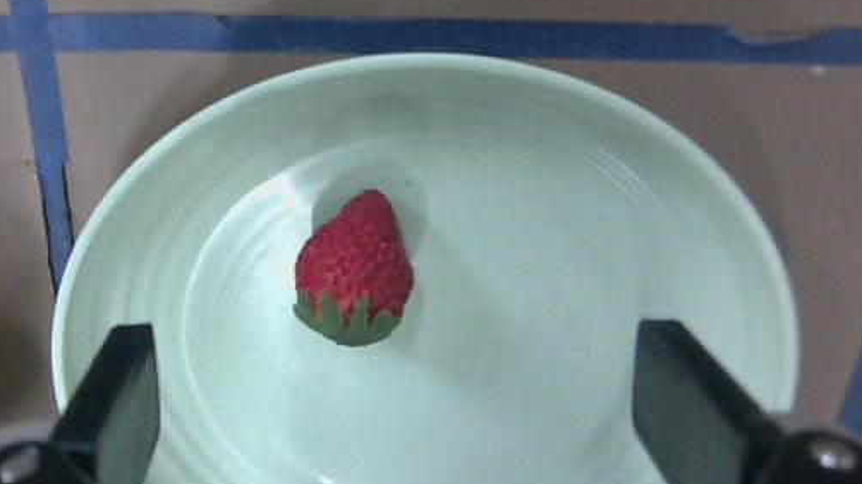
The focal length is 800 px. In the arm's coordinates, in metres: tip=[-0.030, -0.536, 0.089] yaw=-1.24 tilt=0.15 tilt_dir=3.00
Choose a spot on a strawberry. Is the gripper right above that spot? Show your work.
Strawberry: at (354, 277)
Where the gripper would land: (397, 257)
Error right in the image ≈ -0.010 m
Error up in the image ≈ -0.003 m
Image right, in the arm's axes = (cos(yaw), sin(yaw)) = (cos(-1.24), sin(-1.24)) = (0.325, -0.946)
Image up, in the arm's axes = (-sin(yaw), cos(yaw)) = (0.946, 0.325)
Move = error right × image right + error up × image up = -0.010 × (0.325, -0.946) + (-0.003) × (0.946, 0.325) = (-0.006, 0.008) m
Target = tip + move = (-0.030, -0.536) + (-0.006, 0.008) = (-0.036, -0.528) m
Length of the move = √((-0.006)² + 0.008²) = 0.010 m
Lined up (within 0.02 m)? 0.010 < 0.02, so yes
